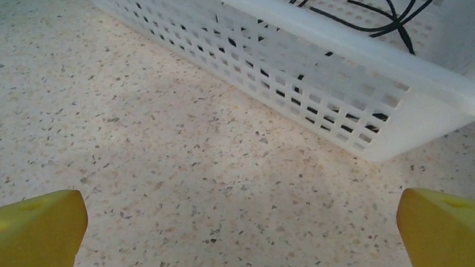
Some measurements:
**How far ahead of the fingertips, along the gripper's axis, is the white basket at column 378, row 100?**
around 47 mm

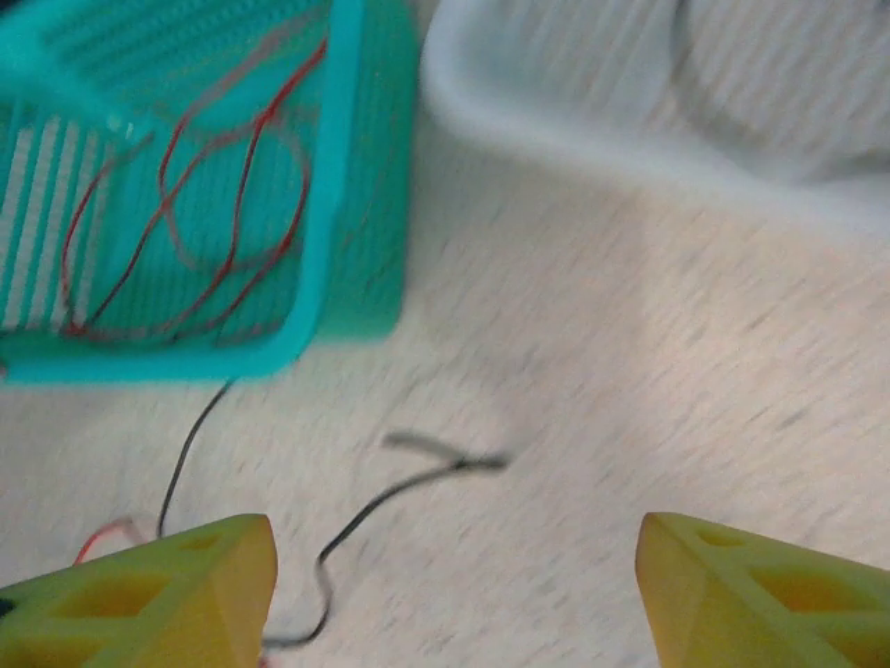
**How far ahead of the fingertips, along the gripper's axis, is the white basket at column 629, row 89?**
around 204 mm

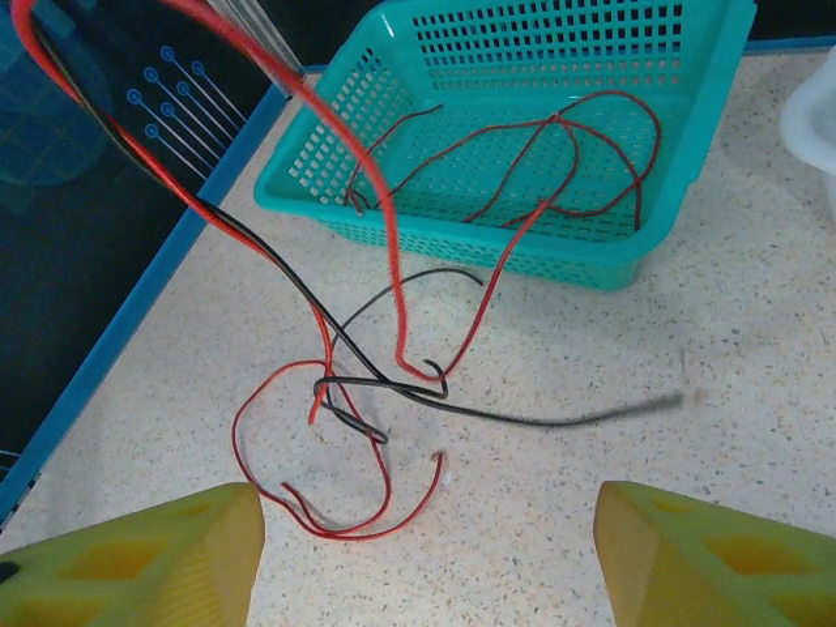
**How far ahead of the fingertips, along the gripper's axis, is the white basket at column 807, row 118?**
around 219 mm

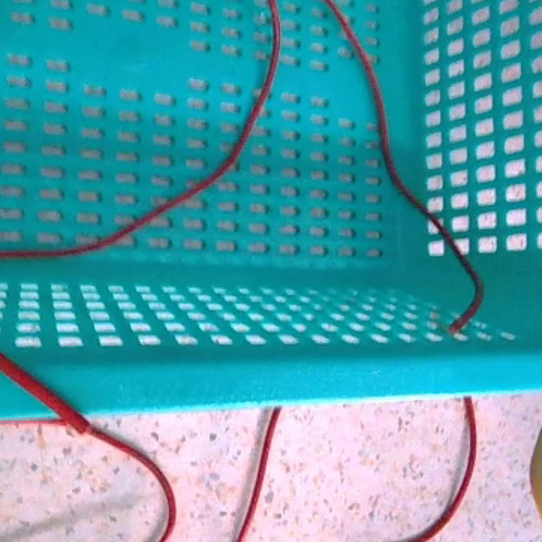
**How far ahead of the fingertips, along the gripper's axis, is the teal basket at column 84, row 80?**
around 181 mm

